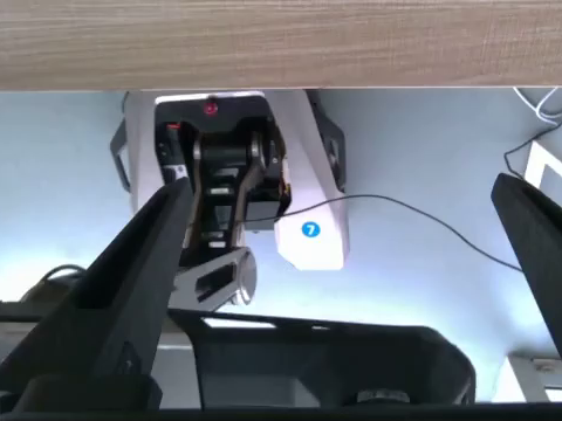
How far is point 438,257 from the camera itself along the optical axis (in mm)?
1224

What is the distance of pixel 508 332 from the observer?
1307 millimetres

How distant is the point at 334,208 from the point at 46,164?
0.957 meters

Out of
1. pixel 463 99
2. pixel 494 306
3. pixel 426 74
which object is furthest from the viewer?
pixel 494 306

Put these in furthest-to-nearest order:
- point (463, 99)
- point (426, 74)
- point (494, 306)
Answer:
point (494, 306) > point (463, 99) > point (426, 74)

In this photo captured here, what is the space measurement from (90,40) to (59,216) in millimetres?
1250

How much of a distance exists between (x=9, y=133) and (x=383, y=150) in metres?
1.172

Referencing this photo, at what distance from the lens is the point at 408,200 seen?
115.0 centimetres

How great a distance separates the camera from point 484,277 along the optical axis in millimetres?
1222

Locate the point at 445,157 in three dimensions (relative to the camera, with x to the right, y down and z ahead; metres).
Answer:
(0.475, -0.154, 1.070)

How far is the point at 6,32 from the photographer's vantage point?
1.120ft

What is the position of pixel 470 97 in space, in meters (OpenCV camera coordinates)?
(0.507, -0.303, 0.985)

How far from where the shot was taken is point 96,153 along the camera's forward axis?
1264 mm

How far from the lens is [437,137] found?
3.438ft

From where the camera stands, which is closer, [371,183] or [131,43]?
[131,43]

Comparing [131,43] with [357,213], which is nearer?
[131,43]

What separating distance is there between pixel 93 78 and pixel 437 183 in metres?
0.987

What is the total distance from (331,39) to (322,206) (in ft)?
2.623

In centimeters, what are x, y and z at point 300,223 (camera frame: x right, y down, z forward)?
(6.0, 4.0, 113.3)

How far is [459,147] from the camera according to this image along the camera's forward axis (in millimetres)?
1051

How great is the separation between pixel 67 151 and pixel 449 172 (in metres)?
1.191

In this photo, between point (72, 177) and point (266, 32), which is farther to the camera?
point (72, 177)

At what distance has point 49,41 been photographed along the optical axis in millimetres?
340
